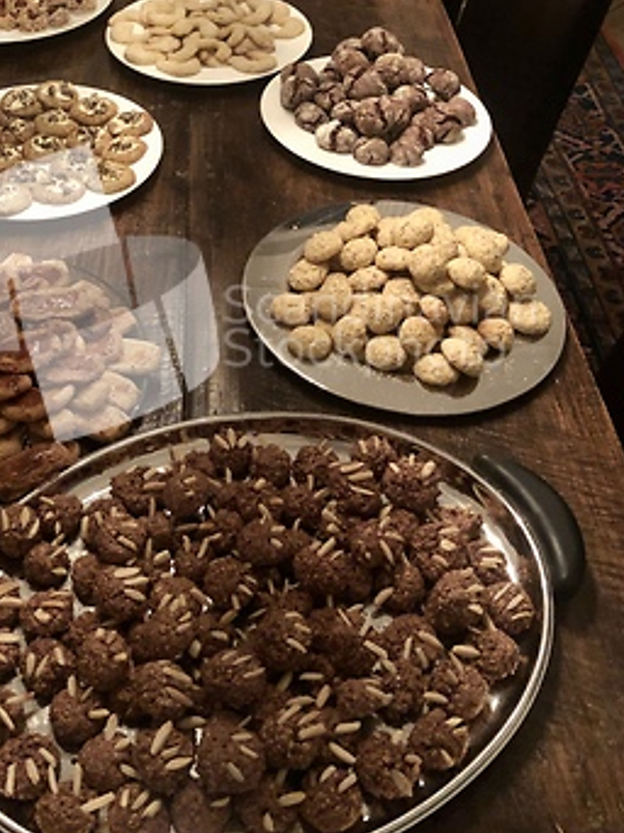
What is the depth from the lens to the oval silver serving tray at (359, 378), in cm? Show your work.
Opposite edges: (240, 283), (563, 350)
True size across the line of sight: about 31.4 cm
Size in pixels = sqrt((563 - 240)^2 + (350 - 283)^2) = 330 px
Focal length: about 1040 px
Distance from the camera = focal length * true size / size in pixels = 1040 * 31.4 / 330 = 99.0 cm
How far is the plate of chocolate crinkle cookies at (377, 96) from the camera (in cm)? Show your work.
Opposite edges: (260, 118), (490, 118)
True size across the line of sight: about 29.4 cm
Size in pixels = 490 - 260 = 230 px
Distance from the camera = focal length * true size / size in pixels = 1040 * 29.4 / 230 = 132.9 cm
